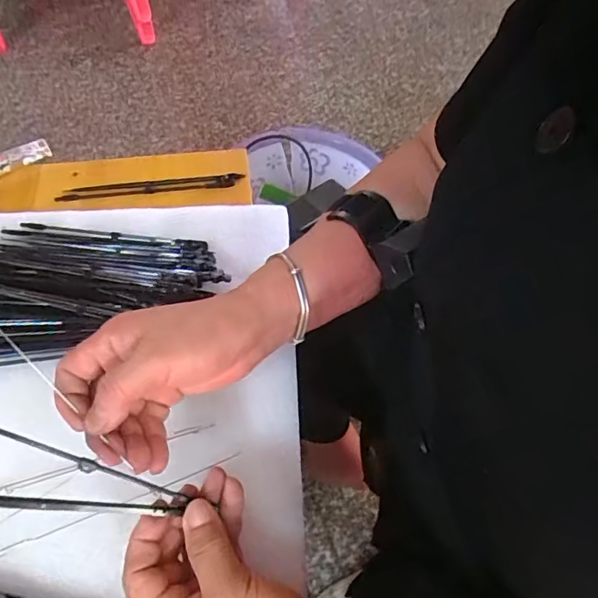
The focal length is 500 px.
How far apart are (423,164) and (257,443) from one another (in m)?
0.240

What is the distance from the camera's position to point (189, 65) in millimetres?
1421

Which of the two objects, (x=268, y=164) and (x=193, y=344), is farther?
(x=268, y=164)

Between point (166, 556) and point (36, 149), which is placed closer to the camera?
point (166, 556)

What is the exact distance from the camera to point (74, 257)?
420 mm

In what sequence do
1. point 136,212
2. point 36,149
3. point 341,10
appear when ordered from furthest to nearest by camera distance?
point 341,10
point 36,149
point 136,212

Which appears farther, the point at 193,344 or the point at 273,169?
the point at 273,169

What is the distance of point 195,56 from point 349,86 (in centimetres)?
46.4

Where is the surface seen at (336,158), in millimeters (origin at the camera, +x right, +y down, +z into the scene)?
(62, -233, 827)

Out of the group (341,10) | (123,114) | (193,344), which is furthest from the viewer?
(341,10)

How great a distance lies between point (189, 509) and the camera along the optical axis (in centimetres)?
29.1

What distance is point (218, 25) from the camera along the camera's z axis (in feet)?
5.016

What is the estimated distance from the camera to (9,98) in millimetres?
1359

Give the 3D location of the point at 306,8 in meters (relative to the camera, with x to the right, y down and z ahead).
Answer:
(0.024, -0.917, 1.573)

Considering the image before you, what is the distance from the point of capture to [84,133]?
4.185ft

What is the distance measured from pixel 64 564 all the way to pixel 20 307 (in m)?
0.197

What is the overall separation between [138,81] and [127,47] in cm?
19.8

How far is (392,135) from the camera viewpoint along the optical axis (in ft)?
4.135

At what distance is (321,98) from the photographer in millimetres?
1336

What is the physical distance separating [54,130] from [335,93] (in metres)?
0.747

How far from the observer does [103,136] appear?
1259mm

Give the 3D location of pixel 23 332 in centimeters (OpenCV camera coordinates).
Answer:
(-21.7, 2.7, 39.3)

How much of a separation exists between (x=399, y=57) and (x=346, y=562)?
4.229 ft
